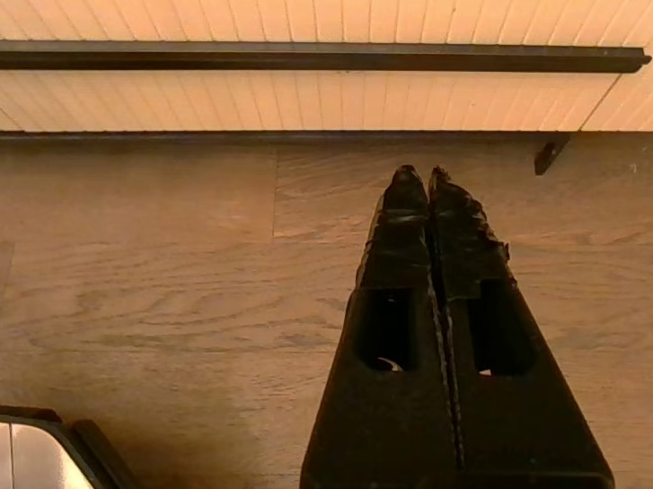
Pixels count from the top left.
Say how far the spot at pixel (354, 240) is from the spot at pixel (479, 123).
a. 36.8 cm
b. 23.4 cm
c. 57.9 cm
b.
Verify: the long dark slot handle at (277, 56) has smaller depth from the camera than the spot at pixel (40, 211).
a. No
b. Yes
b.
So how much further back is the spot at pixel (354, 240) than the spot at pixel (479, 123), then?
a. 7.8 cm
b. 14.1 cm
c. 4.3 cm
d. 2.4 cm
b.
